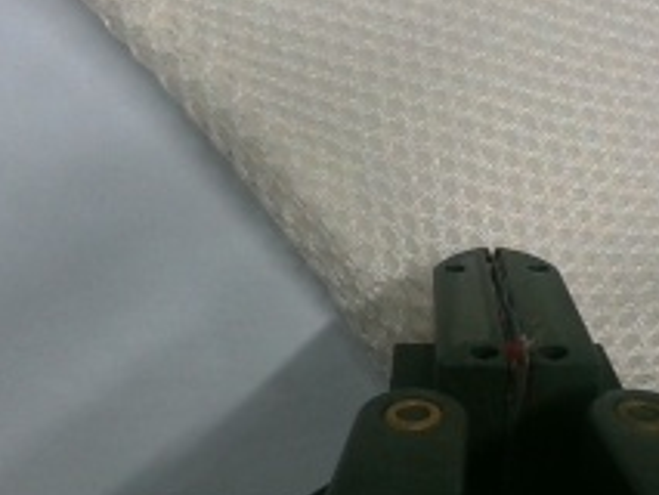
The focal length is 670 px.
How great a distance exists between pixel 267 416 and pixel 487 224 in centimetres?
4.8

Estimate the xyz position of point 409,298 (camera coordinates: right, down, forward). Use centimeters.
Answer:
(1.2, 0.8, 9.7)

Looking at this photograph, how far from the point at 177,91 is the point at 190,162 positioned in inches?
0.51

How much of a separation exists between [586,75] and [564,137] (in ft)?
0.051

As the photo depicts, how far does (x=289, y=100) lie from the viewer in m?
0.120

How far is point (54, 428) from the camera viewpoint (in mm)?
100

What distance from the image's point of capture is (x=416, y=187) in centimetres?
11.6

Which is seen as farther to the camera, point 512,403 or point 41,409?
point 41,409

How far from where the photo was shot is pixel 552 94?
0.410ft

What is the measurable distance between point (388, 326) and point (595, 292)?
37 millimetres

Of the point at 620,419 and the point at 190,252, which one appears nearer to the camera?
the point at 620,419

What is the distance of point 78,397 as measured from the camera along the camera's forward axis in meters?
0.102

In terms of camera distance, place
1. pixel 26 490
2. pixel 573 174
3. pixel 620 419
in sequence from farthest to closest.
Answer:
pixel 573 174 > pixel 26 490 > pixel 620 419

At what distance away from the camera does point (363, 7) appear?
0.127m

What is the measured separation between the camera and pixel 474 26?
0.128 meters

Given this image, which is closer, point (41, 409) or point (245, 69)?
point (41, 409)

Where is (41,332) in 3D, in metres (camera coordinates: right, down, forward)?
(-0.042, 0.013, 0.105)

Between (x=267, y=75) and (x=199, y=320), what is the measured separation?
0.147 feet

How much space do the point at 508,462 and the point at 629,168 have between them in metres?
0.071

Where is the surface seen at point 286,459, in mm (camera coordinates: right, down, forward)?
(-6, 32, 100)

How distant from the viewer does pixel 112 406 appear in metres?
0.102

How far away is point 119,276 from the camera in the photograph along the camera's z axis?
0.108 meters

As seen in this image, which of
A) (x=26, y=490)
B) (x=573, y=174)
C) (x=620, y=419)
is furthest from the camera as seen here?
(x=573, y=174)
